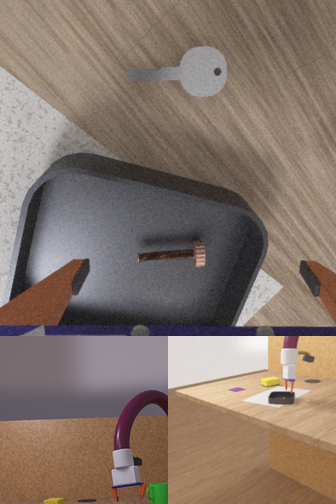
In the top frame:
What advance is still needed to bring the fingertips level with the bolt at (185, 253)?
35 mm forward.

